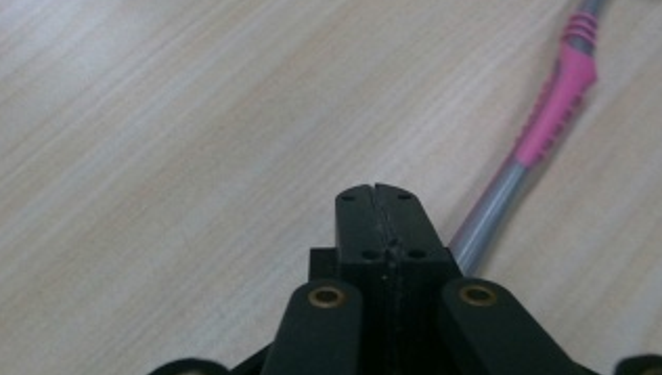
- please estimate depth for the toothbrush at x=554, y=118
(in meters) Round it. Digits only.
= 0.12
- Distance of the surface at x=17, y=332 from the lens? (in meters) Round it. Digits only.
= 0.12
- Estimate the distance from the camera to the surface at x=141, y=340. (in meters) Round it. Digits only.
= 0.12
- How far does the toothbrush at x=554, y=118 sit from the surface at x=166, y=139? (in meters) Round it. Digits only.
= 0.11
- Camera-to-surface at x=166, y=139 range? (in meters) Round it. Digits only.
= 0.14
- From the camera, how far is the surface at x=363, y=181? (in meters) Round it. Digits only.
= 0.12
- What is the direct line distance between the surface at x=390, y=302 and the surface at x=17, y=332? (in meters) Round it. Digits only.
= 0.11
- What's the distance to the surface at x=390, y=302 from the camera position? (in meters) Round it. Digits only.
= 0.08
